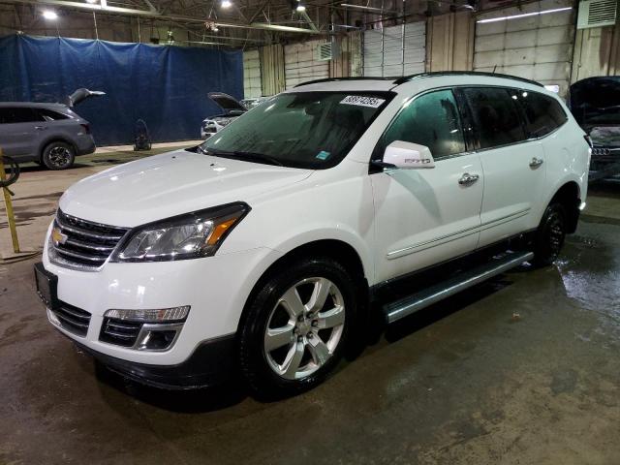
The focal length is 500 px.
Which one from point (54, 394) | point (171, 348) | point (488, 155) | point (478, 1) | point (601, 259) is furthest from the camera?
point (478, 1)

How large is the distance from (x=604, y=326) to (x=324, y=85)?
2531mm

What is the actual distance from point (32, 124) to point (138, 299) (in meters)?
10.5

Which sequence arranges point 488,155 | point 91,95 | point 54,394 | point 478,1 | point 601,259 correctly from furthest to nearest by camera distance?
point 478,1 > point 91,95 > point 601,259 > point 488,155 > point 54,394

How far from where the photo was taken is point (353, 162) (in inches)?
106

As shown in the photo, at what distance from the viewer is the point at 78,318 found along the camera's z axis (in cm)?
233

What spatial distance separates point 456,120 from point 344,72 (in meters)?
18.4

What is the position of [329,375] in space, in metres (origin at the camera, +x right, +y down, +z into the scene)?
(0.11, 0.80, 2.79)

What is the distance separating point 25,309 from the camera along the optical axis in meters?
3.73

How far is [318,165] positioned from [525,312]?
6.60 feet

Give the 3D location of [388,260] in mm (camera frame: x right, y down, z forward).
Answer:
(454, 159, 2873)

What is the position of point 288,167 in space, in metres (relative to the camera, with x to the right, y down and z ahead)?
(-0.12, -0.36, 2.72)

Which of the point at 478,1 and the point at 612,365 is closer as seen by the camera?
the point at 612,365

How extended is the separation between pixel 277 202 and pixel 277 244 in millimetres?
204

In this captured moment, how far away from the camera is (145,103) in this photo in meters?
17.5

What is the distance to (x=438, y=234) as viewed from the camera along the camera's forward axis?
313 centimetres

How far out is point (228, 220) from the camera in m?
2.22

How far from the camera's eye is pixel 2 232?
5914mm

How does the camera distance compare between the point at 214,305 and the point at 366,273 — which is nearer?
the point at 214,305

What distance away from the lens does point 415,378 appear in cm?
277

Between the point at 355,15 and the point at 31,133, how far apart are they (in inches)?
547

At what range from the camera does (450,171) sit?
314cm

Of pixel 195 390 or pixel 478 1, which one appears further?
pixel 478 1
